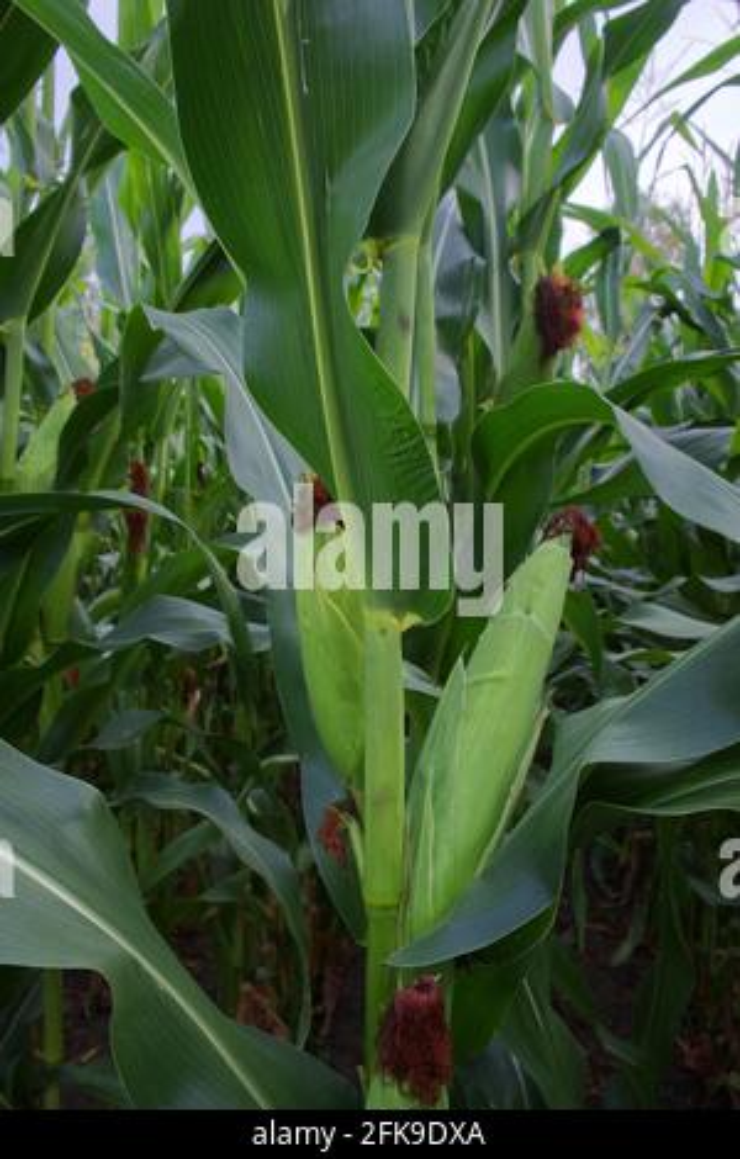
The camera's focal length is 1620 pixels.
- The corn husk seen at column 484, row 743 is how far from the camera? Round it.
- The corn husk seen at column 484, row 743 sits about 0.88 m away.
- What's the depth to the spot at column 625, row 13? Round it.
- Roughly 1.23 m from the viewpoint.
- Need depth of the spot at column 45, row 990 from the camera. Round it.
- Roughly 1.32 m from the viewpoint.
